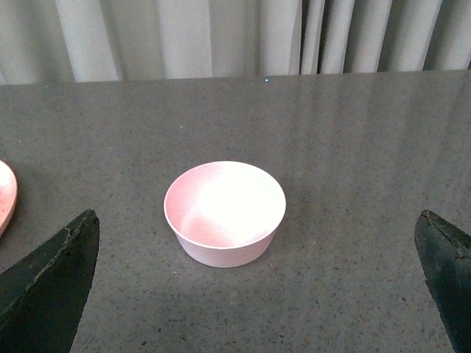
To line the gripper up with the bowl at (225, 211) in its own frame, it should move 0.9 centimetres to the left and 22.5 centimetres down.
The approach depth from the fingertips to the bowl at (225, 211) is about 26.0 centimetres.
